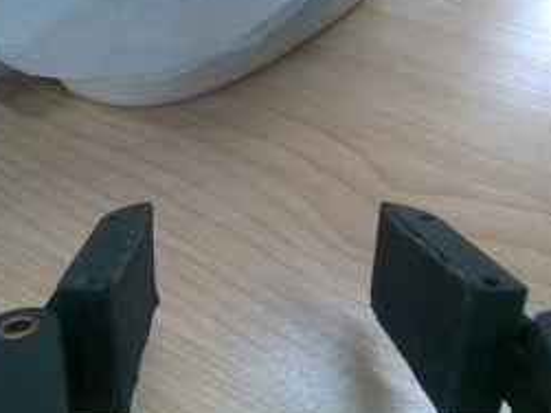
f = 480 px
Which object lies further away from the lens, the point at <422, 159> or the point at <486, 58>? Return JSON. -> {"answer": "point at <486, 58>"}
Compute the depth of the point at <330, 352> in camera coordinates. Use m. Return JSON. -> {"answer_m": 0.122}
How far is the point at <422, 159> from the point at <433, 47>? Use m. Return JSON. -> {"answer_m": 0.060}
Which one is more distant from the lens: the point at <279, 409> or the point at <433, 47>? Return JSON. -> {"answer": "point at <433, 47>"}
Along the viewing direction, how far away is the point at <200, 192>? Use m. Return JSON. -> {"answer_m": 0.151}
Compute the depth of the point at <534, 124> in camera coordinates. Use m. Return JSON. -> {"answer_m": 0.170}
